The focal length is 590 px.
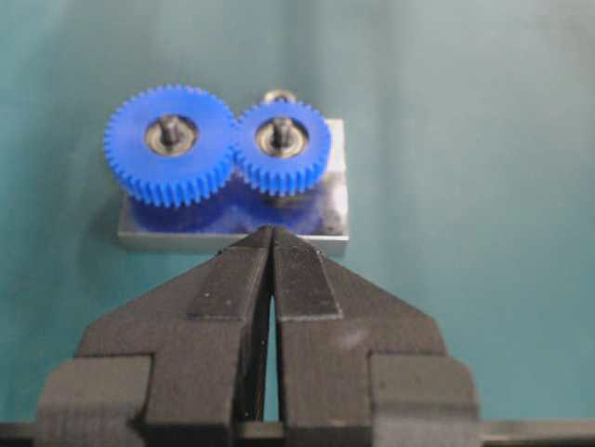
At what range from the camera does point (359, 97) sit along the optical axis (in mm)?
482

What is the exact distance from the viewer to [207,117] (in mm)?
379

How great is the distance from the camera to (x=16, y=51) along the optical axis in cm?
50.4

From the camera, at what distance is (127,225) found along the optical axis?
1.276 ft

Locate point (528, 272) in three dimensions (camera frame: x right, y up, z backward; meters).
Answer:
(0.164, -0.036, -0.400)

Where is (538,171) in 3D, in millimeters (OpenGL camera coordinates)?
(190, 36, -445)

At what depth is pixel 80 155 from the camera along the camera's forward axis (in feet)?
1.461

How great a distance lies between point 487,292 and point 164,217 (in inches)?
8.67

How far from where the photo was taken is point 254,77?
1.613ft

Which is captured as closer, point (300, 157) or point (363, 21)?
point (300, 157)

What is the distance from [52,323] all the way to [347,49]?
1.059 feet

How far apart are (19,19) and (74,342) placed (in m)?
0.318

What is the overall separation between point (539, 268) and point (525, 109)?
147 millimetres

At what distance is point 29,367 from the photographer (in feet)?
1.179

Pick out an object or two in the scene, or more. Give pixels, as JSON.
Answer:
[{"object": "plate", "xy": [231, 240]}]

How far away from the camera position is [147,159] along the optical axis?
35.9 centimetres
